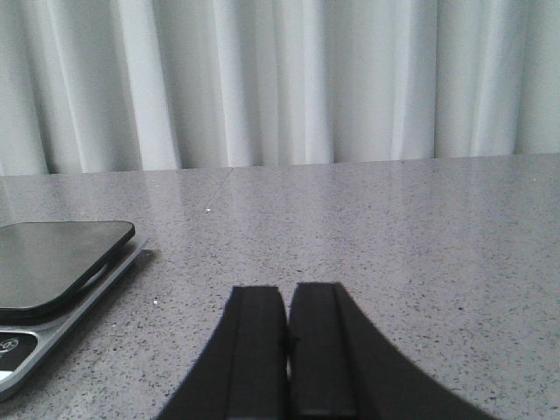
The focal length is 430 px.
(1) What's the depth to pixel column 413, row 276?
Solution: Approximately 348 millimetres.
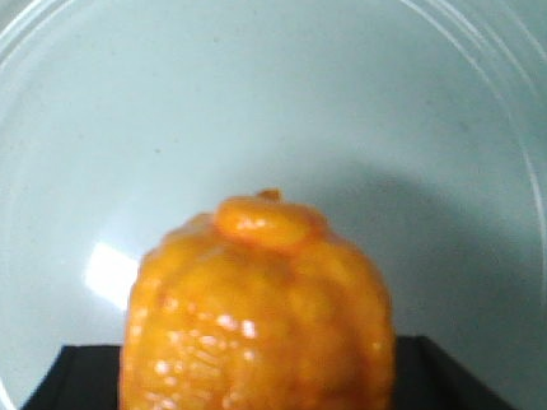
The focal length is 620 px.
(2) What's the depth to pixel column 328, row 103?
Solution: Approximately 156 millimetres.
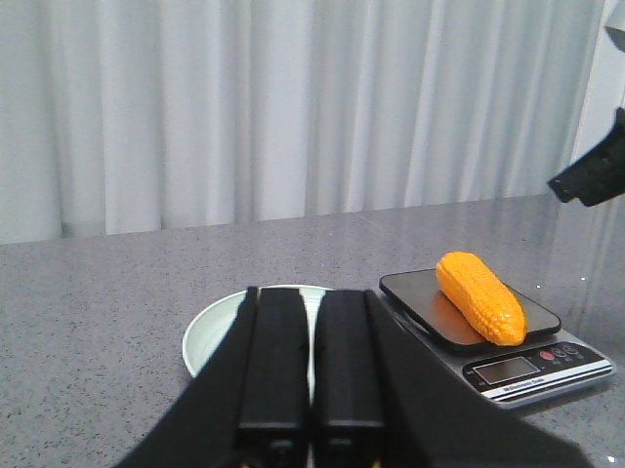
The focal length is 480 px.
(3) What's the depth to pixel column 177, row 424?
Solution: Approximately 68 millimetres.
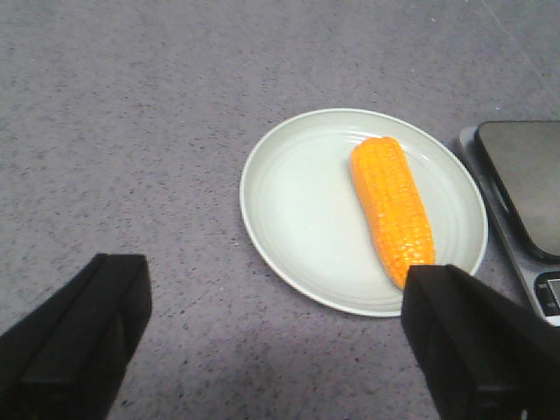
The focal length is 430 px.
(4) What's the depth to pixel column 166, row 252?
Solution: Approximately 324 millimetres.
